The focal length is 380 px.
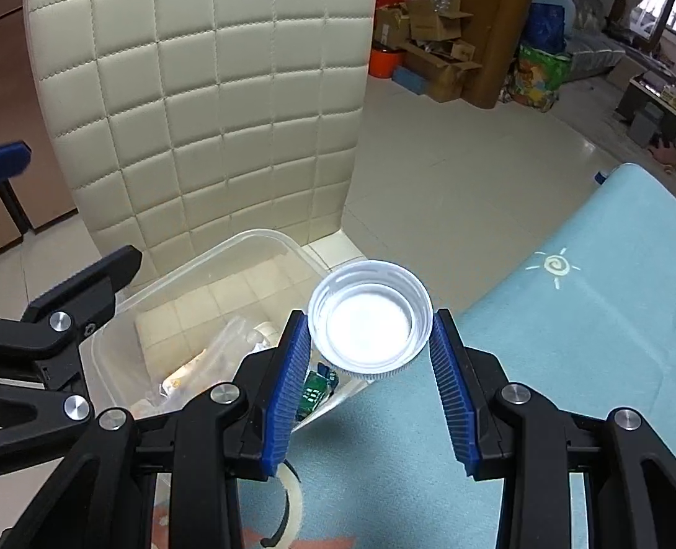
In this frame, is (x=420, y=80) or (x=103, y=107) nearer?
(x=103, y=107)

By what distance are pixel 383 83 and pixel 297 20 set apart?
187.4 cm

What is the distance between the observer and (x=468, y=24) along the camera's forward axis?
1698mm

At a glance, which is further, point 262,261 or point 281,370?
point 262,261

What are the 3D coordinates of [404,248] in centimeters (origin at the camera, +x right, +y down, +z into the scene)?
(22.3, -8.8, 128.1)

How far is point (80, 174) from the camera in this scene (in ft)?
1.065

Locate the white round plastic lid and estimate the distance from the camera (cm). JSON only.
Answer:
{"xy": [368, 326], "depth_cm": 13.2}

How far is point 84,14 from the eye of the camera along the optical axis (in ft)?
0.740

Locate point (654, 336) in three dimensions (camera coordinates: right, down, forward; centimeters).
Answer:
(25.5, 6.0, 23.1)

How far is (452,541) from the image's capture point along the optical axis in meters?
0.152

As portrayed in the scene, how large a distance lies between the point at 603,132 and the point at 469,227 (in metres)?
1.730

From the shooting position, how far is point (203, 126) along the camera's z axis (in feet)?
1.270

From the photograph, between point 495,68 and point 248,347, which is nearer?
point 248,347

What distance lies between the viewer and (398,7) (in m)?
1.745

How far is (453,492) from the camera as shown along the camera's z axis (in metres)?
0.168

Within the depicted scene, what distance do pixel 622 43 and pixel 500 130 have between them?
3828mm

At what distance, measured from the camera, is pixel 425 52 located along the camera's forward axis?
181.7 centimetres

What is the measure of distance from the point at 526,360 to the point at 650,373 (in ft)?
0.386
